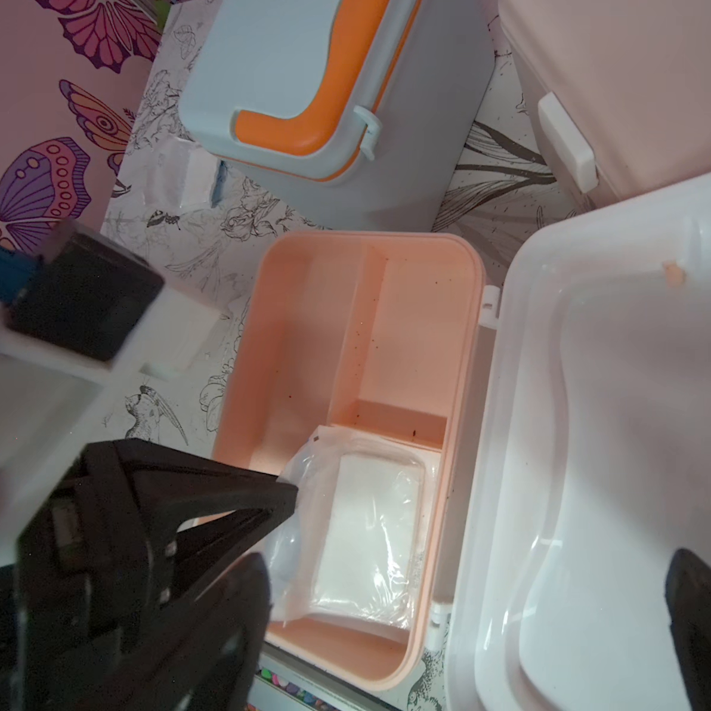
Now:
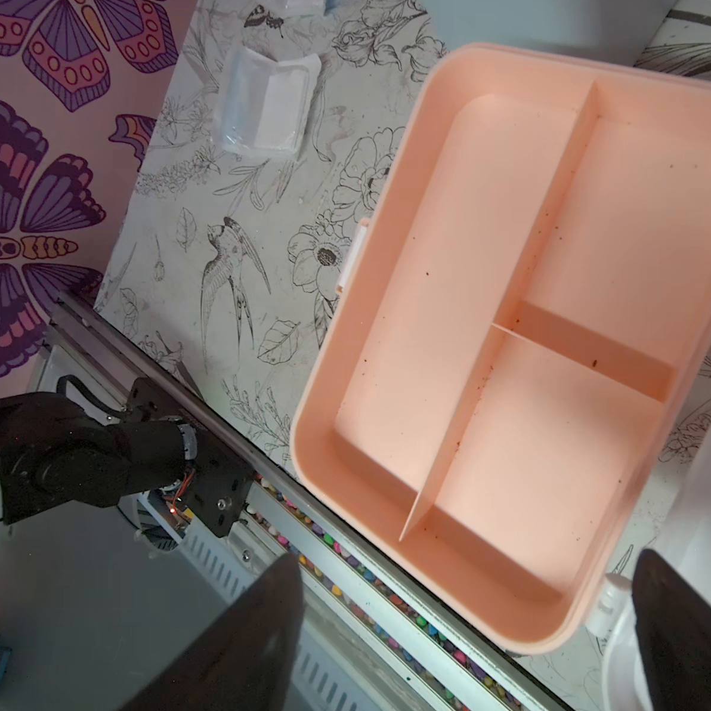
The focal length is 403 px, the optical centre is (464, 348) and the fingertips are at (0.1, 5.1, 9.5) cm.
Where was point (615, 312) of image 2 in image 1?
[415, 390]
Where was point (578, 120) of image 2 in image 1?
[365, 268]
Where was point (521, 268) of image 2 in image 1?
[345, 377]
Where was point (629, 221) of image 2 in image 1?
[415, 324]
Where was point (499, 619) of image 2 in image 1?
[363, 669]
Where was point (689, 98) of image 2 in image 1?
[424, 244]
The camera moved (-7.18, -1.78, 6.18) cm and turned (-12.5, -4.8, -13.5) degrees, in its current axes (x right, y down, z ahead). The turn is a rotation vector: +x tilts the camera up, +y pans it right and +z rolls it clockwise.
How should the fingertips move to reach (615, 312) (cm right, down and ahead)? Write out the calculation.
Same point in image 1: (415, 390)
Lens distortion: small
With the camera's turn undone = (415, 390) rotated by (12.5, 4.8, 13.5) degrees = (451, 294)
Parallax in x = 451 - 615 = -164 px
Pixels from centre = 451 - 464 = -13 px
Depth = (focal length * move right - pixels from centre * move ahead) / parallax = (403 * (-7.18) - (-13) * 6.18) / (-164) = (-2893.54 - (-80.34)) / (-164) = -2813.2 / (-164) = 17.2 cm
Right of the camera = (x - centre x) * depth / focal length = (615 - 464) * 17.2 / 403 = 6.4 cm
Down from the camera = (y - centre y) * depth / focal length = (312 - 348) * 17.2 / 403 = -1.5 cm
Offset = (right, down, depth) - fingertips = (6.4, -1.5, 17.2) - (0.1, 5.1, 9.5) = (6.3, -6.6, 7.7) cm
If I closed now, would that point be between the fingertips? no
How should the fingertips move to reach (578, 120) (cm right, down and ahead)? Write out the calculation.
Same point in image 1: (365, 268)
Lens distortion: small
With the camera's turn undone = (365, 268) rotated by (12.5, 4.8, 13.5) degrees = (427, 155)
Parallax in x = 427 - 578 = -151 px
Pixels from centre = 427 - 464 = -37 px
Depth = (focal length * move right - pixels from centre * move ahead) / parallax = (403 * (-7.18) - (-37) * 6.18) / (-151) = (-2893.54 - (-228.66)) / (-151) = -2664.88 / (-151) = 17.6 cm
Right of the camera ≈ 5.0 cm
Down from the camera ≈ -9.3 cm
Offset = (right, down, depth) - fingertips = (5.0, -9.3, 17.6) - (0.1, 5.1, 9.5) = (4.9, -14.4, 8.1) cm
If I closed now, would that point be between the fingertips? no
